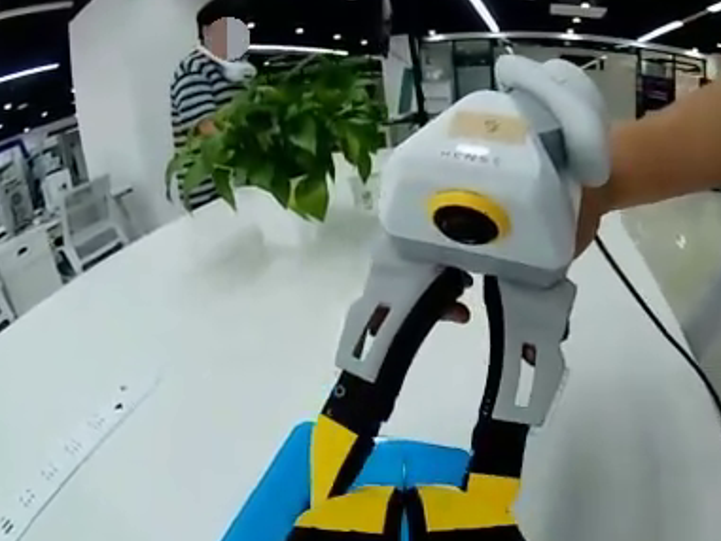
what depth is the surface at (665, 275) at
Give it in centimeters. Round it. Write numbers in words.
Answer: One hundred eighty-eight centimetres
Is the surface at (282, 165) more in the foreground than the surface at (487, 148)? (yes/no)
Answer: No
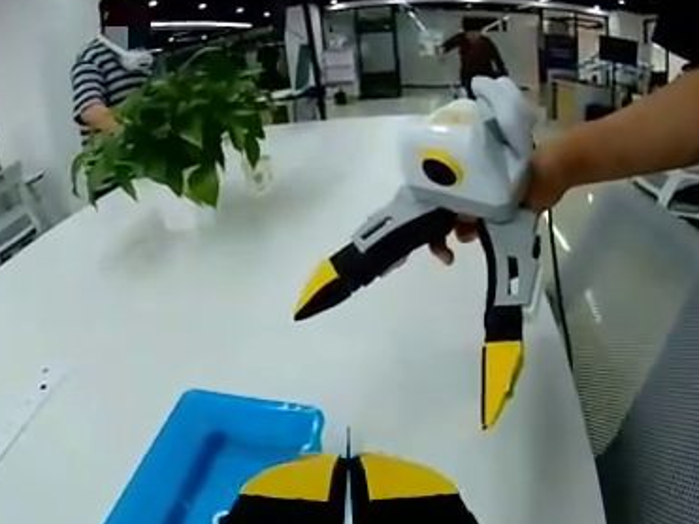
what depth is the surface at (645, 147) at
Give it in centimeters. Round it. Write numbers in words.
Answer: Twenty-four centimetres
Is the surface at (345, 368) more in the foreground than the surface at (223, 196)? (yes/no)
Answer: Yes
